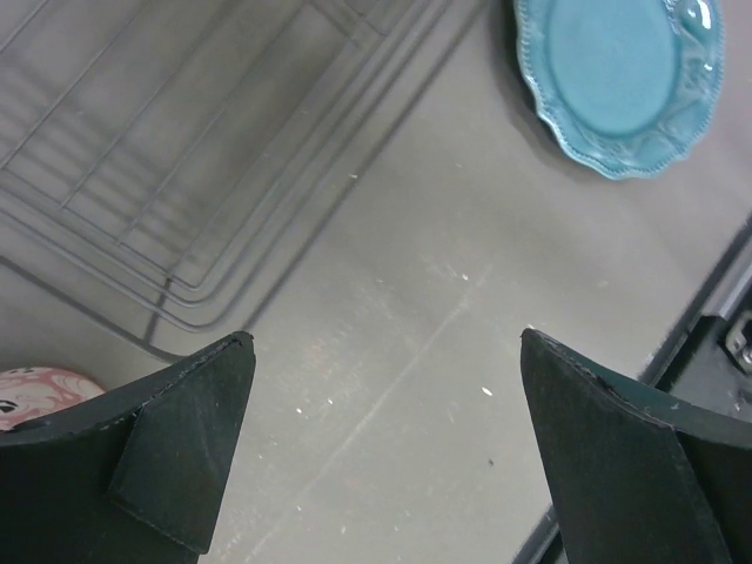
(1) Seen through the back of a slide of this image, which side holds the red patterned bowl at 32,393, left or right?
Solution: right
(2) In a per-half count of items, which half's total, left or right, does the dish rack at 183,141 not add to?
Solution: right
